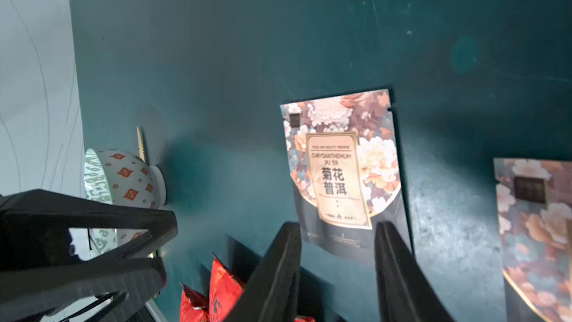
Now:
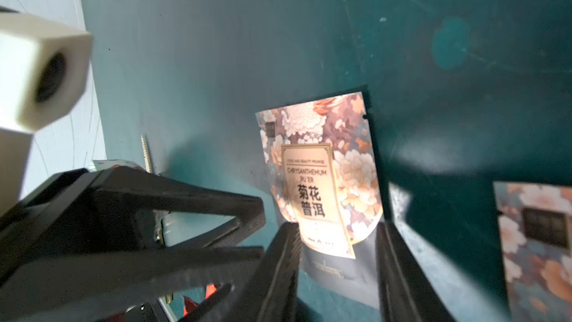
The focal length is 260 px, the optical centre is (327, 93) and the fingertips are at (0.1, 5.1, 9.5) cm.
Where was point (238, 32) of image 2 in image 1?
[263, 33]
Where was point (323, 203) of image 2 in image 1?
[346, 183]
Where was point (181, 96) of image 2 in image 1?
[189, 90]
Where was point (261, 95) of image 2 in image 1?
[284, 91]
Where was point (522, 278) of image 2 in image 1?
[511, 230]
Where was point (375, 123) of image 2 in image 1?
[398, 114]
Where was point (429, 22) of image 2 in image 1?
[448, 37]
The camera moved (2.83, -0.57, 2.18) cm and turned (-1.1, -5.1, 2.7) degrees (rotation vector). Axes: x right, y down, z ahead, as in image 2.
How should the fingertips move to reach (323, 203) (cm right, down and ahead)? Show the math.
Match in image 1: (346, 183)
Lens distortion: small
Corrected for the turn = (346, 183) rotated by (1.1, 5.1, -2.7) degrees = (373, 177)
Shift in x = 373 - 323 = 50 px
Pixels from centre = 373 - 327 = 46 px
Depth = (focal length * move right - pixels from centre * move ahead) / shift = (260 * 2.83 - 46 * 2.18) / 50 = (735.8 - 100.28) / 50 = 635.52 / 50 = 12.7 cm
Right of the camera ~ -0.2 cm
Down from the camera ~ 5.1 cm
Offset = (right, down, depth) - fingertips = (-0.2, 5.1, 12.7) - (0.1, 5.1, 9.5) = (-0.3, 0.0, 3.2) cm
Between the fingers? no
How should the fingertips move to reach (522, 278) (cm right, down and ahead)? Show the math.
Match in image 1: (511, 230)
Lens distortion: small
Corrected for the turn = (511, 230) rotated by (1.1, 5.1, -2.7) degrees = (553, 223)
Shift in y = 223 - 278 = -55 px
Pixels from centre = 223 - 93 = 130 px
Depth = (focal length * move down - pixels from centre * move ahead) / shift = (260 * (-0.57) - 130 * 2.18) / (-55) = (-148.2 - 283.4) / (-55) = -431.6 / (-55) = 7.8 cm
Right of the camera ~ 5.9 cm
Down from the camera ~ 5.2 cm
Offset = (right, down, depth) - fingertips = (5.9, 5.2, 7.8) - (0.1, 5.1, 9.5) = (5.8, 0.1, -1.7) cm
Between the fingers? no
